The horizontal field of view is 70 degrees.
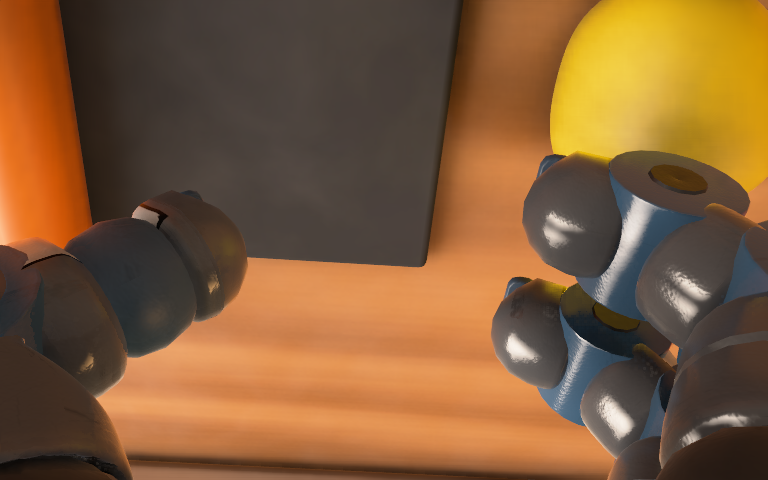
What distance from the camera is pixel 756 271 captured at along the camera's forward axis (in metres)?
0.068

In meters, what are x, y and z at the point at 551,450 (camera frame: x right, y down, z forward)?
(0.084, 0.106, 0.275)

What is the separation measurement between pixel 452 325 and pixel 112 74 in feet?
0.491

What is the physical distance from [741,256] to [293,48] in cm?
11.9

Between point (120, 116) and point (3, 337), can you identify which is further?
point (120, 116)

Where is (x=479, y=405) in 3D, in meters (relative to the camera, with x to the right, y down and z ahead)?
(0.044, 0.077, 0.254)

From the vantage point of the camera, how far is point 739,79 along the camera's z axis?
0.110 m

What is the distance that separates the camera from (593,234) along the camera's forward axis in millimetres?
86

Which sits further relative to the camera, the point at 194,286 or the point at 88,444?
the point at 194,286

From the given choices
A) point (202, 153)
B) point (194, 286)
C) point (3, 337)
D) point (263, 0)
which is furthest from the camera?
point (202, 153)

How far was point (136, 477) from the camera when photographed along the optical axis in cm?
27.2

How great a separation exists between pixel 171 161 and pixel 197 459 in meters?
0.182

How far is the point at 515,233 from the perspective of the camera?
19.5 cm

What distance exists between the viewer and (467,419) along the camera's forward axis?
0.855 feet

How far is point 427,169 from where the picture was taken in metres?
0.171

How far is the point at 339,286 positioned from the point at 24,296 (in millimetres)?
142

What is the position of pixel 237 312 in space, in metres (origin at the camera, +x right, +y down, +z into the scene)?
(-0.059, 0.029, 0.221)

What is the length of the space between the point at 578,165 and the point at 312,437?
0.729ft

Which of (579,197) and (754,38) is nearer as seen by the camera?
(579,197)

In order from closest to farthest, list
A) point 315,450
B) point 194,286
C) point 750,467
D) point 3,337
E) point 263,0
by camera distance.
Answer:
point 750,467, point 3,337, point 194,286, point 263,0, point 315,450

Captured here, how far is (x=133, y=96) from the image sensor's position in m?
0.158

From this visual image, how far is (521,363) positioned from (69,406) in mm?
77

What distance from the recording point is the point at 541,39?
155 mm
